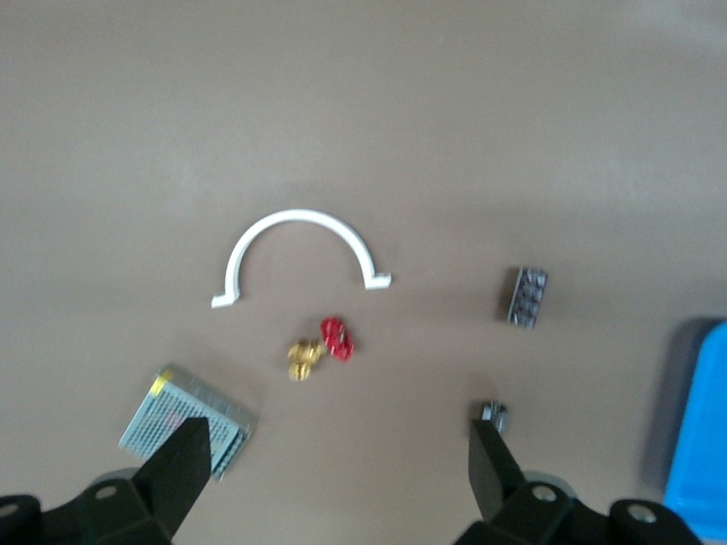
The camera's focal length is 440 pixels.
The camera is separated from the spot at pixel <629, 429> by 52.4 centimetres.
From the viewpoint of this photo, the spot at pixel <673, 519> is 9.5 centimetres away.
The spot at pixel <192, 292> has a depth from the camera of 51.0 centimetres.
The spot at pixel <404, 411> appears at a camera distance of 52.9 centimetres.
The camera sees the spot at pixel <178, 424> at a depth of 50.6 centimetres.
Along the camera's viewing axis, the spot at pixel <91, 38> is 46.3 centimetres out.
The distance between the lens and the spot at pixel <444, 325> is 50.8 centimetres.
